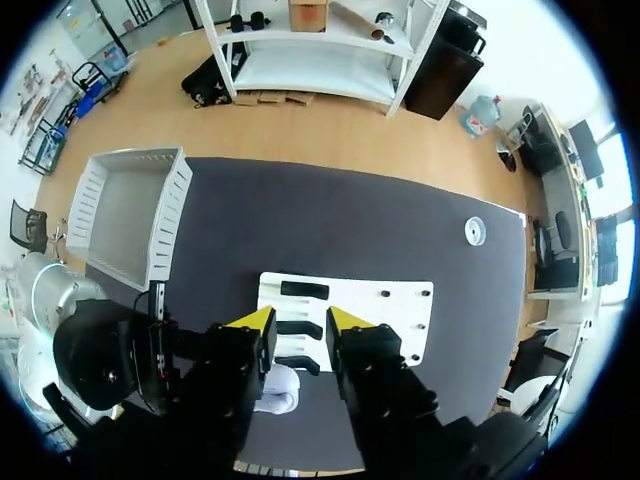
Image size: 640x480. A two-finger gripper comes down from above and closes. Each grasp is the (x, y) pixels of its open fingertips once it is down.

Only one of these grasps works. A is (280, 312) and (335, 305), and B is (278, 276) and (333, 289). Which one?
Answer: B

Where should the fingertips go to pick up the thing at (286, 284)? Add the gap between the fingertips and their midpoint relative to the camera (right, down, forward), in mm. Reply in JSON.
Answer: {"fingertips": [[302, 302], [305, 275]], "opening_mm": 41, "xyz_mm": [-5, 83, 307]}

